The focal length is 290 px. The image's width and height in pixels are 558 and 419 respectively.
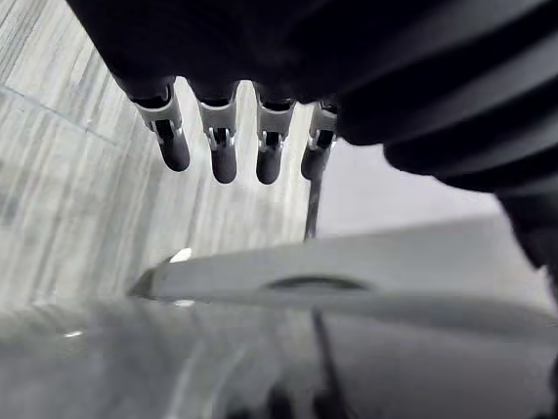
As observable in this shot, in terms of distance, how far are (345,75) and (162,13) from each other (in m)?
0.045

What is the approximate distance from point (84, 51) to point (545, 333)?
749 millimetres

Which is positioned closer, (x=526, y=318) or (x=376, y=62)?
(x=376, y=62)

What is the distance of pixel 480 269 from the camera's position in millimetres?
240

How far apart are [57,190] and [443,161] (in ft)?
1.872

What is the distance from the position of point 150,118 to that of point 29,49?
55.2cm

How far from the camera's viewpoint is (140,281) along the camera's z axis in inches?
21.72

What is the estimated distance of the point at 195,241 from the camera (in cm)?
65.0

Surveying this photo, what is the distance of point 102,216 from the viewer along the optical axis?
1.733ft

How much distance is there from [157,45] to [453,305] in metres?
0.267

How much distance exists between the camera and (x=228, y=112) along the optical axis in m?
0.140

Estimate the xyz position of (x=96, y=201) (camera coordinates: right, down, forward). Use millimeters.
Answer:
(-322, -13, 527)

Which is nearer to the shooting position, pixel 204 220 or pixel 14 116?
pixel 14 116

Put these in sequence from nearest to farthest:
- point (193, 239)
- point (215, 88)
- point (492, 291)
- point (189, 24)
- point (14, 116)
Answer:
point (189, 24) → point (215, 88) → point (492, 291) → point (14, 116) → point (193, 239)

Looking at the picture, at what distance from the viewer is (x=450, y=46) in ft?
0.232

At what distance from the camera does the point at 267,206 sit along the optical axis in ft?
2.735

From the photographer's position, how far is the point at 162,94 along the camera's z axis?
0.112m

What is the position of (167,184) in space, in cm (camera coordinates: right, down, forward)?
(-23.5, -5.2, 63.0)

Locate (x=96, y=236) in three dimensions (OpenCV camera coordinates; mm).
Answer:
(-317, 49, 515)

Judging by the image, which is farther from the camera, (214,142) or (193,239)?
(193,239)

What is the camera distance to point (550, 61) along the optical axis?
6.9cm

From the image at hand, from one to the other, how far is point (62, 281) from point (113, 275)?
0.074 meters

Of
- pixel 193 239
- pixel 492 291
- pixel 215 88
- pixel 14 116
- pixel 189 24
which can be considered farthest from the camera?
pixel 193 239
